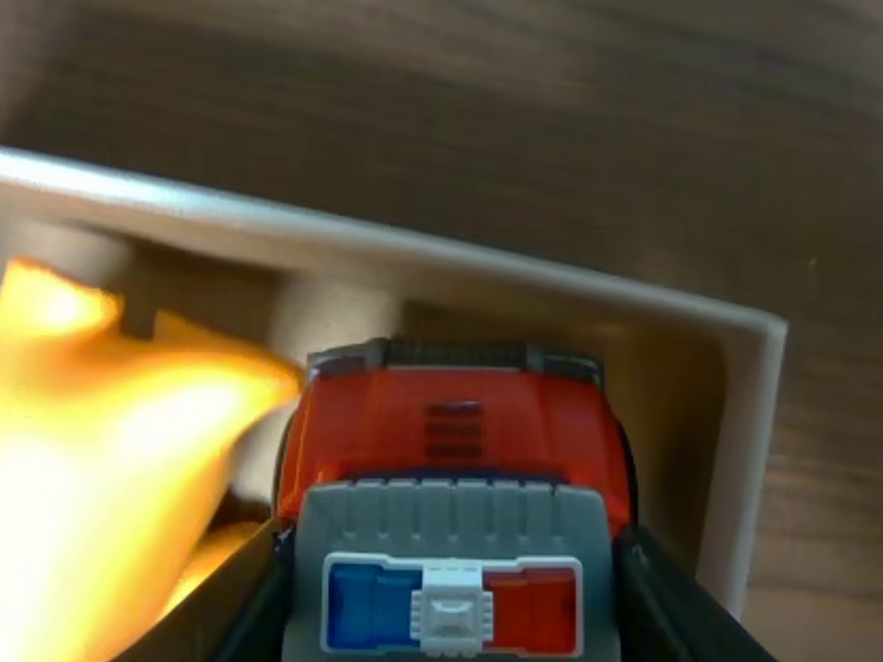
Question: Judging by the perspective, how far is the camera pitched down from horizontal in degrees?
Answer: 85 degrees

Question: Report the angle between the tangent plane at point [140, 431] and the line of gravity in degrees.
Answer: 81 degrees

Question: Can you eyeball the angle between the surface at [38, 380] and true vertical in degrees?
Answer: 65 degrees

